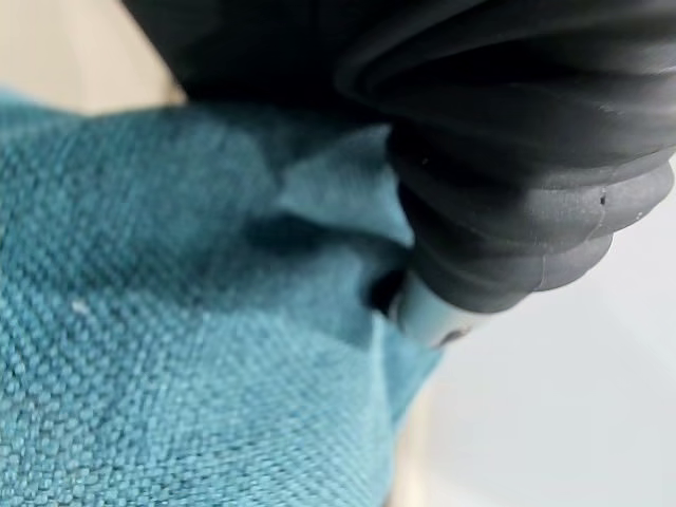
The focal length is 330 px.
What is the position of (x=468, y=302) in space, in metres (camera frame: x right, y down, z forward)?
(0.027, 0.006, 0.071)

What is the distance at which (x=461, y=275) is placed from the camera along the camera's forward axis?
67 millimetres

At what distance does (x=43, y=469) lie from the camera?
0.06m

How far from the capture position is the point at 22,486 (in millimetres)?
61

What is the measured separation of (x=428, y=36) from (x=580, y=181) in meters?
0.03

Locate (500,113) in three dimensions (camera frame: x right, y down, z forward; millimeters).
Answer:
(24, -25, 52)

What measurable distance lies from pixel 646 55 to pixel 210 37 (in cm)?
7.9

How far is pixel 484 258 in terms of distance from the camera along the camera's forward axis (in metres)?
0.06

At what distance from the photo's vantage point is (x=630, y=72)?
45 mm

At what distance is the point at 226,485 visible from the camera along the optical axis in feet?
0.24

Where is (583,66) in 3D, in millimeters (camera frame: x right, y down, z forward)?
(33, -29, 46)

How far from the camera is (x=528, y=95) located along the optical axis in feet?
0.16

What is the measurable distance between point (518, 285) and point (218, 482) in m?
0.08

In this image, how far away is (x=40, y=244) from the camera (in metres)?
0.07

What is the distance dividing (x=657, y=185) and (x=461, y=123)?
39mm

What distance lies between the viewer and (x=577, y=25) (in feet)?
0.14

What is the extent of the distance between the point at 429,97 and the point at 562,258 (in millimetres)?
39
